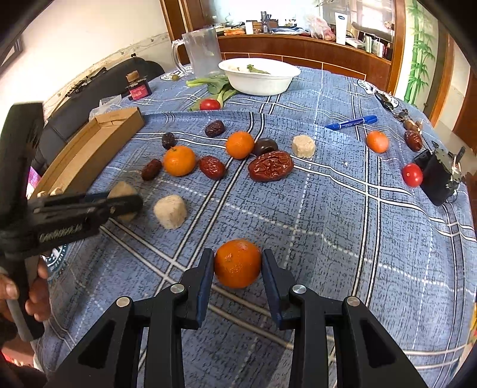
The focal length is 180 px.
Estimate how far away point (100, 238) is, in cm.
16.6
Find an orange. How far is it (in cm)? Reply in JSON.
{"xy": [237, 264], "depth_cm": 10.3}
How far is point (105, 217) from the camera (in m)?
0.12
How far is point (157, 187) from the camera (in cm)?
19.6
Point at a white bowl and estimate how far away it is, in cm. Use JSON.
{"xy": [257, 84], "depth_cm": 25.4}
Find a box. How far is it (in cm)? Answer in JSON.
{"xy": [90, 143], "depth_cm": 31.2}
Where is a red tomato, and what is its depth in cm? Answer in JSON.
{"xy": [209, 104], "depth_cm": 24.9}
